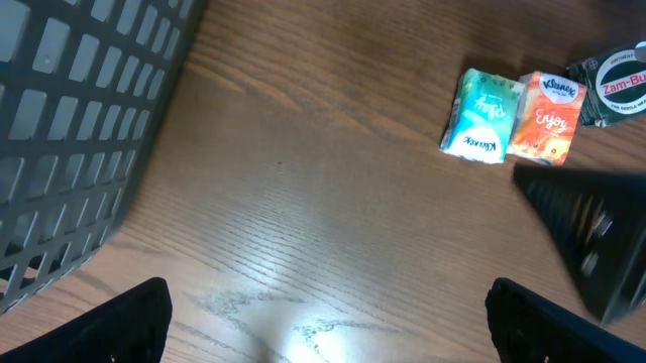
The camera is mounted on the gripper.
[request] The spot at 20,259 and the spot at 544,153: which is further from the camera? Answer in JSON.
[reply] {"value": "spot at 544,153"}
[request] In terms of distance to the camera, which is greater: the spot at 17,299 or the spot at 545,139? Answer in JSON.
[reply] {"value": "spot at 545,139"}
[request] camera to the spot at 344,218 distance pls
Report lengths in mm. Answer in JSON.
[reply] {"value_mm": 328}
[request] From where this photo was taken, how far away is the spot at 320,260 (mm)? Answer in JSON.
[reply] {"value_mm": 333}
